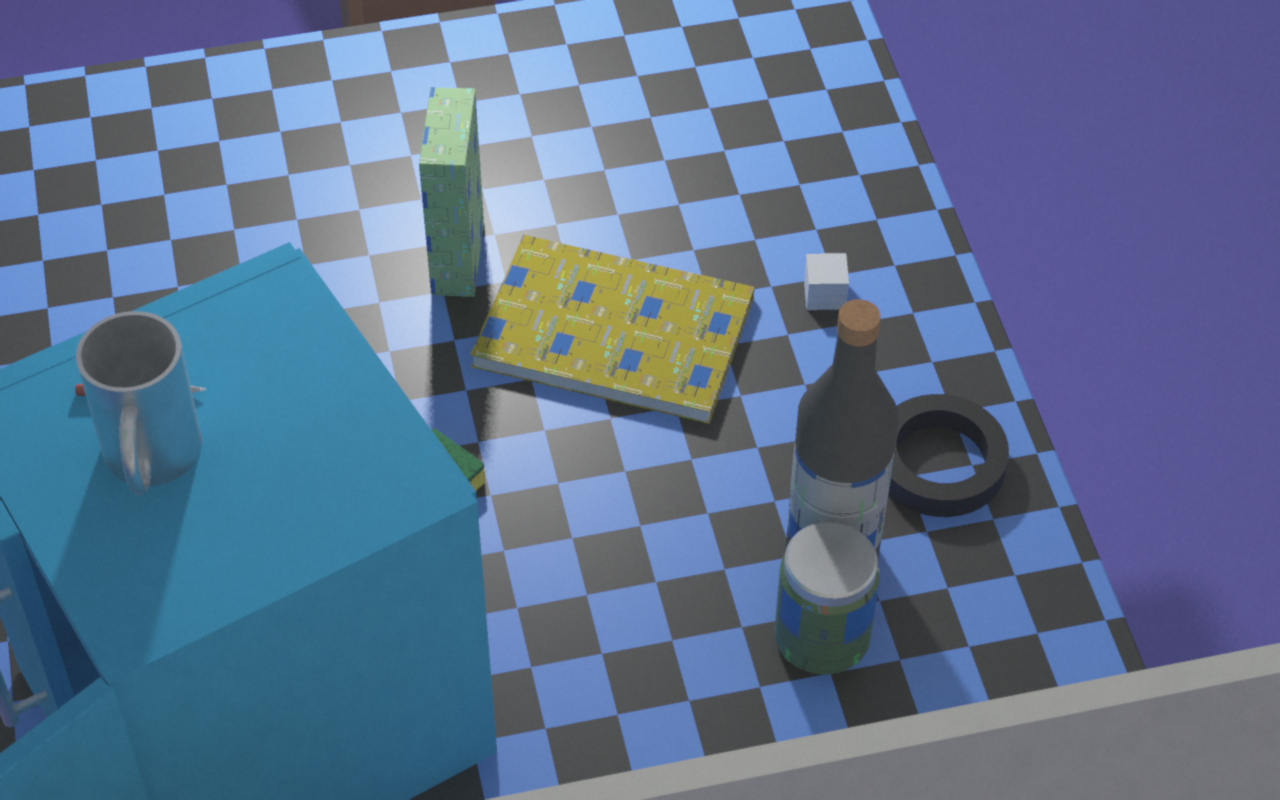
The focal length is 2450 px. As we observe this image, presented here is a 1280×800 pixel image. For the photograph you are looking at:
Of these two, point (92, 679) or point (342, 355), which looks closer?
point (342, 355)

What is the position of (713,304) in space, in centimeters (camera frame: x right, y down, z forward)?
(6.4, -8.3, 213.0)

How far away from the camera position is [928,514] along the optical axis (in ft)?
6.597

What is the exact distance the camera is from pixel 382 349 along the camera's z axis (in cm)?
211.8

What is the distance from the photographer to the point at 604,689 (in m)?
1.907

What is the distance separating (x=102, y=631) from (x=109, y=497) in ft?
0.346

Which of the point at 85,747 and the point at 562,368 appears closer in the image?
the point at 85,747

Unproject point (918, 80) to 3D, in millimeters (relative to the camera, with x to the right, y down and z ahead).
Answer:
(404, -464, 3553)

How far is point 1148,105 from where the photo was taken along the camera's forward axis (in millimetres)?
3524

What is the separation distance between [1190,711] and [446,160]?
2.690ft

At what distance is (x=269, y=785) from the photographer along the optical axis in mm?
1720

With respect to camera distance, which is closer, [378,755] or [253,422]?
[253,422]

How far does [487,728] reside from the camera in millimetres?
1837

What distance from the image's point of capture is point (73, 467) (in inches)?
64.26

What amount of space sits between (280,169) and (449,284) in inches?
8.84

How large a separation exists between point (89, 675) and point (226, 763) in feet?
0.881

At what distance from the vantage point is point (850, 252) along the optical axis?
2.191 meters
